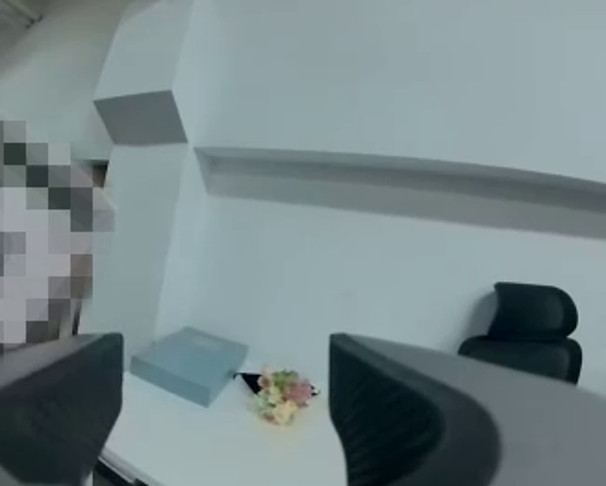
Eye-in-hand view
The z-distance from the camera to the spot at pixel 191,221 is 0.989 metres.
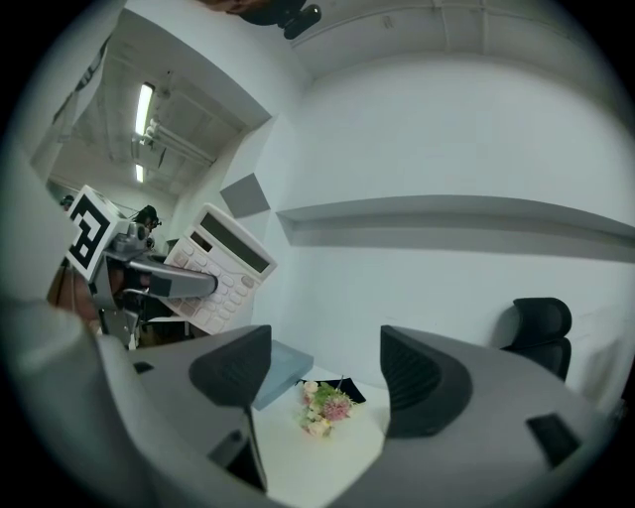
The z-distance from the camera to the spot at pixel 198,198 is 2.000 metres.
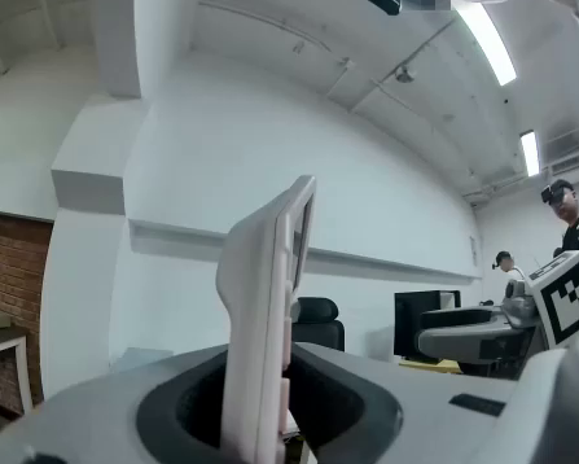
The z-distance from the camera to the spot at pixel 191,208 is 0.977 metres.
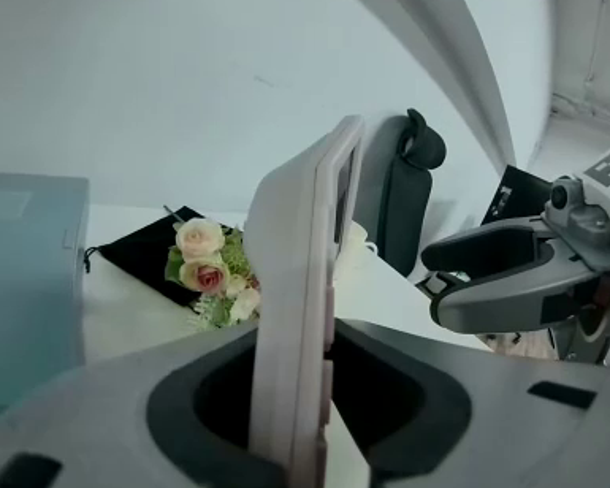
The z-distance from the camera to the spot at pixel 129,178 is 0.367 metres.
